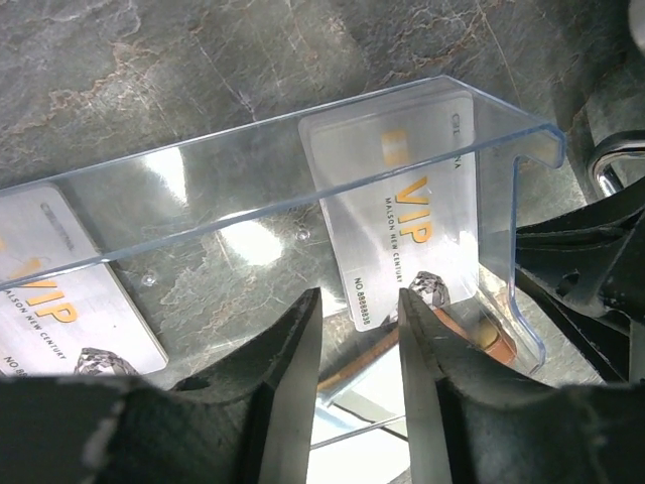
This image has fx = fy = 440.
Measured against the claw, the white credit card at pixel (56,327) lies left.
